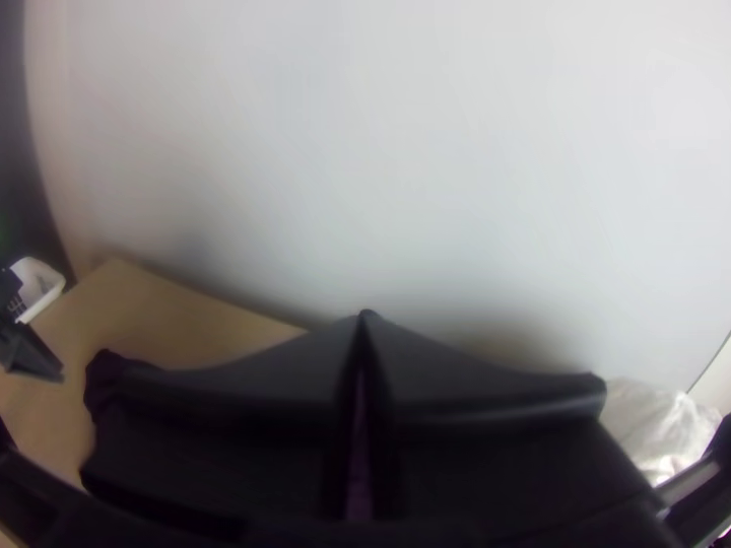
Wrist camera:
The point at (496, 165) lies at roughly 46cm from the camera.
From the viewpoint of this photo, the point at (583, 178) is 43cm away.
Looking through the camera, the point at (529, 245) is about 52cm away.
Judging by eye, the point at (403, 81) is 43cm from the camera.
The distance from the point at (583, 178) to the point at (496, 165) is 14cm.
The distance between the lens and the point at (439, 334) is 67cm.
